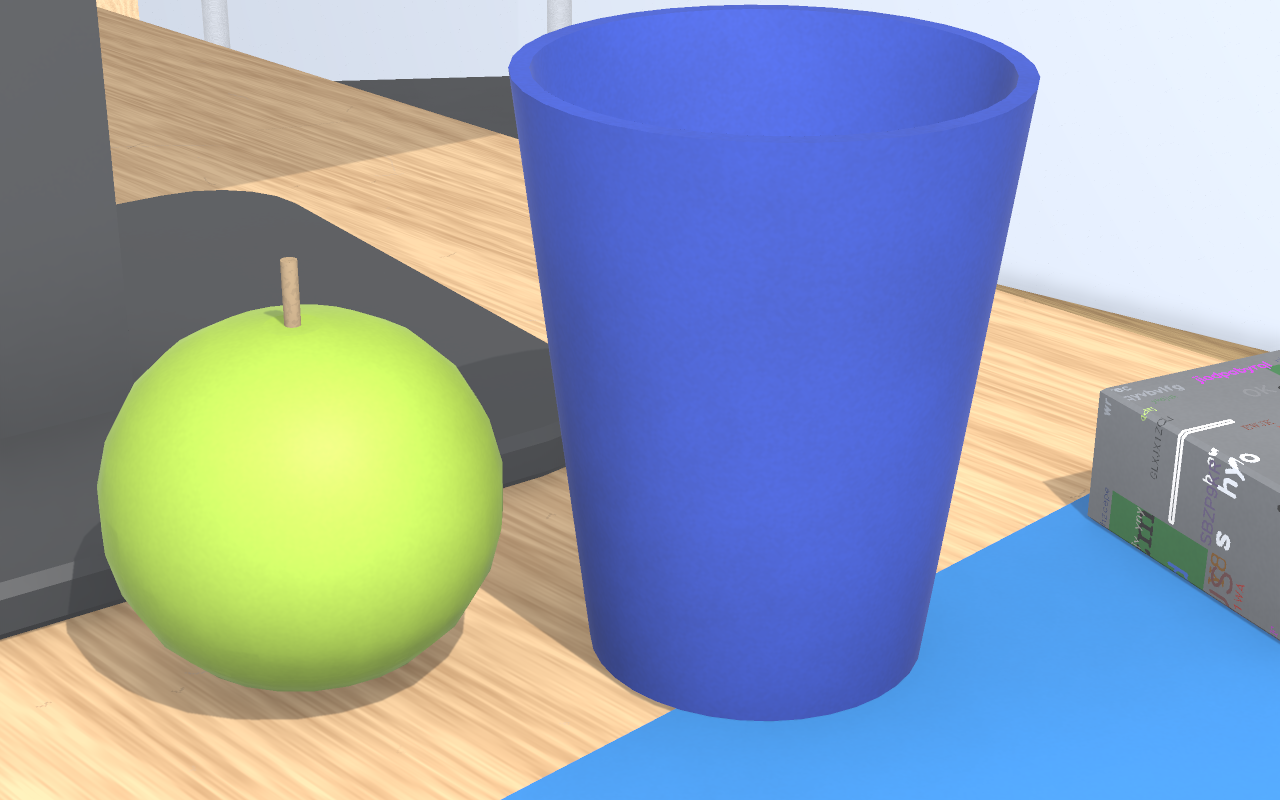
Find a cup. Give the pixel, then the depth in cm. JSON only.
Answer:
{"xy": [765, 330], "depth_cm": 28.6}

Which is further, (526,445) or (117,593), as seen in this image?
(526,445)

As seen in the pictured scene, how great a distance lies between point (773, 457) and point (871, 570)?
27mm

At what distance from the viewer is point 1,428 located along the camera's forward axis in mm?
388

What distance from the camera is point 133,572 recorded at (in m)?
0.31

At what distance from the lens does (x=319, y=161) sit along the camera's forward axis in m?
0.58

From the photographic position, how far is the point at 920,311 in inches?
11.45

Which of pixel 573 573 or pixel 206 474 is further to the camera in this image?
pixel 573 573

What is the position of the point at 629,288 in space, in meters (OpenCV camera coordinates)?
(-0.001, -0.015, 0.290)

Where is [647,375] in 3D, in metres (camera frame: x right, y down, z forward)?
(0.001, -0.003, 0.295)

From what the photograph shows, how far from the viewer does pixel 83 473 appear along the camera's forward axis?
376 millimetres

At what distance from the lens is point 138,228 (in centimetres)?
49.5

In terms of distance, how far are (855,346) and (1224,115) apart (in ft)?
8.80

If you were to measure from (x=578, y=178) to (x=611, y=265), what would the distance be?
13 mm

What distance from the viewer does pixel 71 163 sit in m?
0.38

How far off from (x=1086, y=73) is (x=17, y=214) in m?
2.70

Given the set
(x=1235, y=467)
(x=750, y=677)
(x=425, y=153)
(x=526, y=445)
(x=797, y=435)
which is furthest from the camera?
(x=425, y=153)

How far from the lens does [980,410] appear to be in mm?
427
